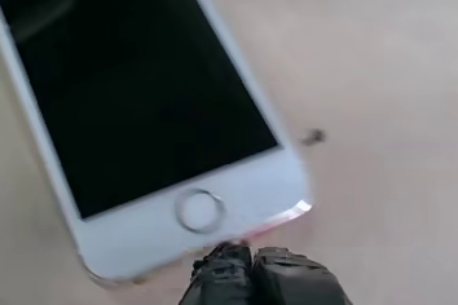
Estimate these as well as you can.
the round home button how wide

approx. 1.2 cm

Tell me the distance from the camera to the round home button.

approx. 12.8 cm

